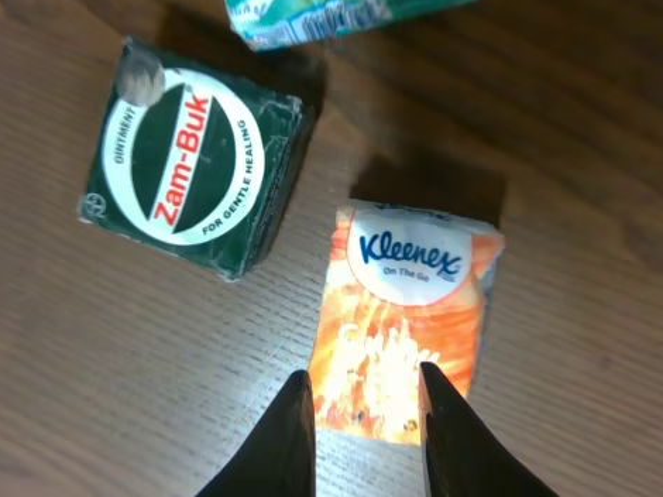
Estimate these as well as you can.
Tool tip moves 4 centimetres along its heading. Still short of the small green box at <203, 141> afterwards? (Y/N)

Y

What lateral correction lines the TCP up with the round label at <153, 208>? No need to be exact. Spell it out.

left by seven centimetres

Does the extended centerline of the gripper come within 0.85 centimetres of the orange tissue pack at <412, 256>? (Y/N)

N

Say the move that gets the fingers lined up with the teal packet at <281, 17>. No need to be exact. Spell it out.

left by two centimetres, then up by seven centimetres

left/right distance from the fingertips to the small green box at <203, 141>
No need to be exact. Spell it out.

left by five centimetres

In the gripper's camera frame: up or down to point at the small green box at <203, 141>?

up

